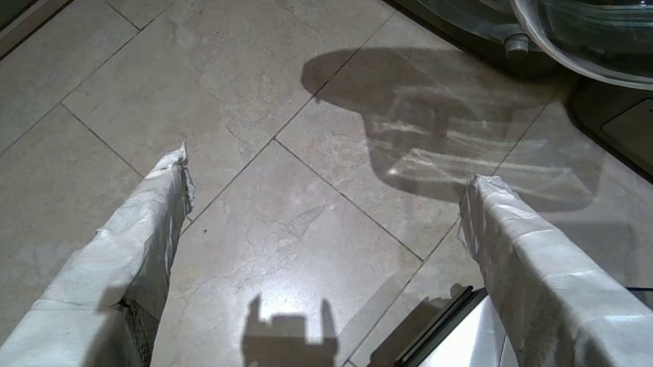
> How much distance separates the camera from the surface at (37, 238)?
73 centimeters.
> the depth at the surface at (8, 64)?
81 centimeters.
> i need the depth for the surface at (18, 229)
73 centimeters.
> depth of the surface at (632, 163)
87 centimeters.
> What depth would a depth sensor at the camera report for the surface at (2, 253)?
72 centimeters.
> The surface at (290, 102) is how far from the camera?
85 centimeters.
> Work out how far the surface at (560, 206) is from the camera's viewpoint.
84 centimeters.
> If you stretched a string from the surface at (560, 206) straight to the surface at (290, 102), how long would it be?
52 centimeters.
